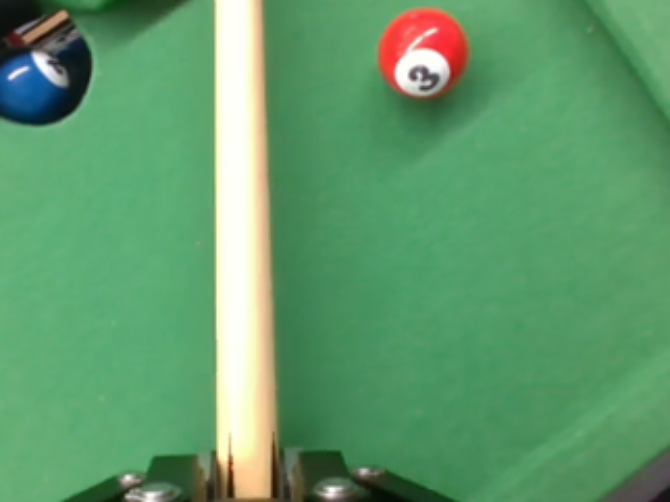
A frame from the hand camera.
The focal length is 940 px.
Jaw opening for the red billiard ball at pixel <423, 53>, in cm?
roughly 2.4 centimetres

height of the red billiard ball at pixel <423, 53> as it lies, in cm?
roughly 2.3 centimetres

